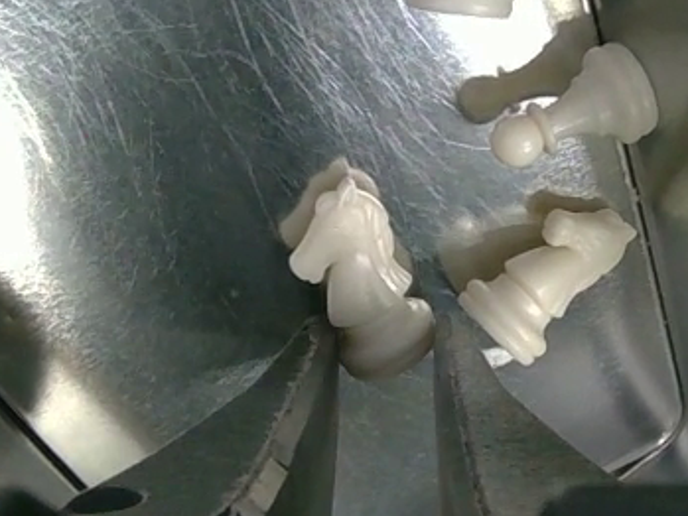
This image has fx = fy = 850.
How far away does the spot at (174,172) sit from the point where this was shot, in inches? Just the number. 5.2
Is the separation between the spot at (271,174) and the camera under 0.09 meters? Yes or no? no
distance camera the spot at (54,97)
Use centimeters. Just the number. 12.4
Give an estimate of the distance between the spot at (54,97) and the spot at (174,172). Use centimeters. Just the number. 2.0
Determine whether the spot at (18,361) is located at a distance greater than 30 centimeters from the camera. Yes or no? no
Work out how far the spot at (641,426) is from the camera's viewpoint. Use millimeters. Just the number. 182
